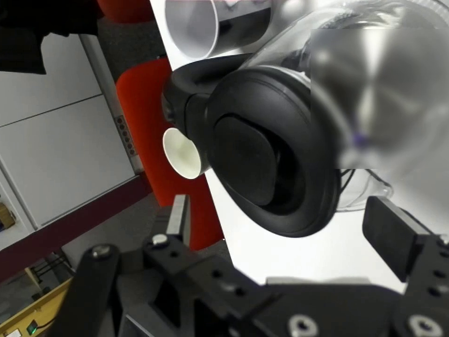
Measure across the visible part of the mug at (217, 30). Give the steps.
Physical size ≈ 12.1 cm
Edges: (168, 30), (266, 30)
Size in pixels = 266 - 168 = 98 px
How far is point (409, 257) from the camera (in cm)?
12.4
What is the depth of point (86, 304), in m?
0.085
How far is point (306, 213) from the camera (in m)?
0.185
